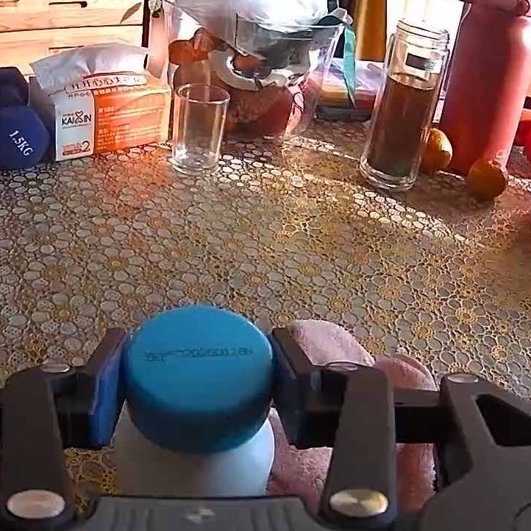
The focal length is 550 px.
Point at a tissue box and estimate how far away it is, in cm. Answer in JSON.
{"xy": [99, 113], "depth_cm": 52.0}
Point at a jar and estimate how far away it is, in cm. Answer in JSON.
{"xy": [414, 64], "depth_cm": 47.4}
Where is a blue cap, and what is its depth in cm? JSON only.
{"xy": [197, 369], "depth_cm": 12.8}
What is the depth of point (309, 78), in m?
0.604
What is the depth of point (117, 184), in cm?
50.4
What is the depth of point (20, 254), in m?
0.404
